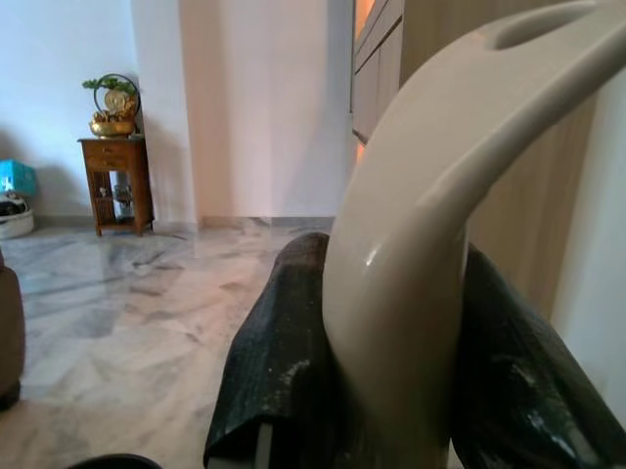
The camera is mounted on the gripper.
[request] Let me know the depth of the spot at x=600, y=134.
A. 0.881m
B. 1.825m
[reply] A.
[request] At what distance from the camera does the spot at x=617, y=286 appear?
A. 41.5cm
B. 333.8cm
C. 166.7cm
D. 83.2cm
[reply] D.
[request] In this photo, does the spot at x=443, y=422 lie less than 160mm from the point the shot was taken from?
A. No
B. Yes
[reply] B.
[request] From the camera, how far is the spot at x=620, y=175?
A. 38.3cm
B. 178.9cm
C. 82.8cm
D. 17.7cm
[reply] C.
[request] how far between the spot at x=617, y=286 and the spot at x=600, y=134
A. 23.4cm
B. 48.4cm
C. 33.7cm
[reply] C.
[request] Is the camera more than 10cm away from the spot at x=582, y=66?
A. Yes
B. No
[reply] B.
